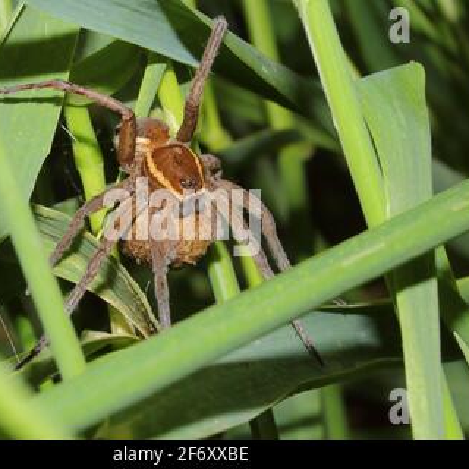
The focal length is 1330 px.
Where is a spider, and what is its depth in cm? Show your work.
Position in the image: (166, 178)
Endpoints: (148, 119), (169, 324)
Span in pixels = sqrt((169 - 148)^2 + (324 - 119)^2) = 206 px
Real span ≈ 2.9 cm
Distance = focal length * real span / span in pixels = 1330 * 2.9 / 206 = 18.7 cm
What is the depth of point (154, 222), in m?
0.188
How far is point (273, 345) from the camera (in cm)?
15.4
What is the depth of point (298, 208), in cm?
22.5
